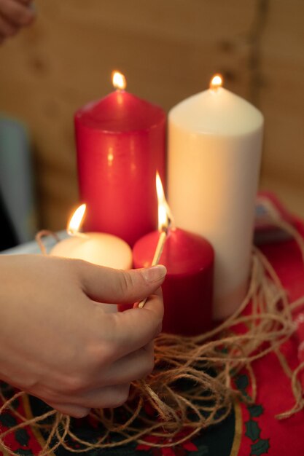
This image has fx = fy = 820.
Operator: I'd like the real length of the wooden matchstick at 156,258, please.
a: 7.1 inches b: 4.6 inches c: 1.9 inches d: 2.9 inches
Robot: c
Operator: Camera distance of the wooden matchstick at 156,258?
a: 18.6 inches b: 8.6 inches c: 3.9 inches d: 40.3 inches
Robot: a
